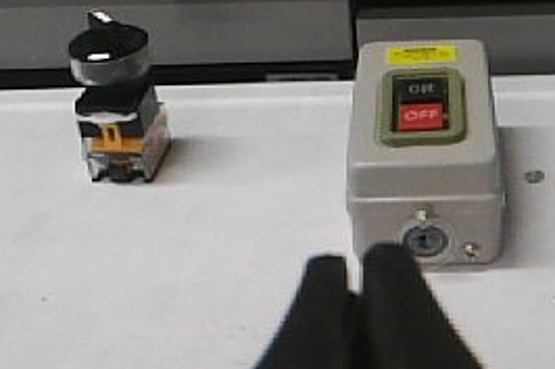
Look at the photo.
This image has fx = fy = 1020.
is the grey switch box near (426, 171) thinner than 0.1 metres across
Yes
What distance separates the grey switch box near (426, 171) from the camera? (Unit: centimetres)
Roughly 37.4 centimetres
